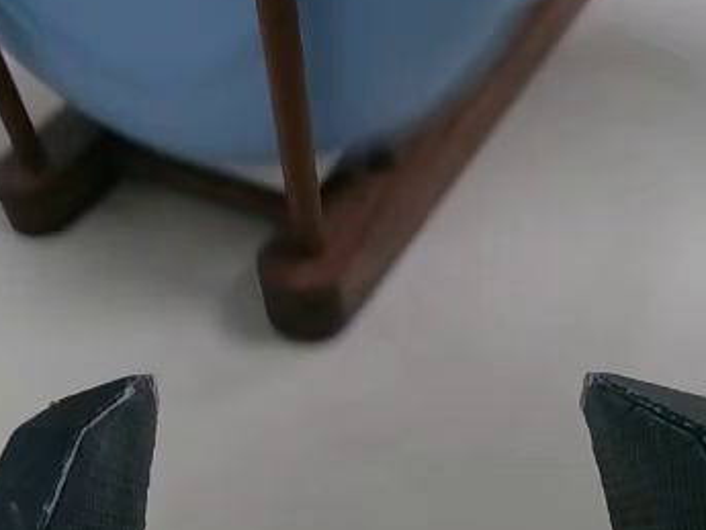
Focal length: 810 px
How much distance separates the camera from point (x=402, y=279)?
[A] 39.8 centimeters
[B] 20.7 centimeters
B

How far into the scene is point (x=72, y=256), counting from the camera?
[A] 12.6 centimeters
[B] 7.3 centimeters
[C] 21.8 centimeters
C

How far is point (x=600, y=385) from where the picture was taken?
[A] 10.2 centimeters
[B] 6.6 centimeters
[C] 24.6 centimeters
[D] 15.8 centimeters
A

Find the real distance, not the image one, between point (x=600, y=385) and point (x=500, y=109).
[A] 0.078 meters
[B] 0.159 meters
B

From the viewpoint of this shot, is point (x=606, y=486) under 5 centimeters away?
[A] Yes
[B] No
B

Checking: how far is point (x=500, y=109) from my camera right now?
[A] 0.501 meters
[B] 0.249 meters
B

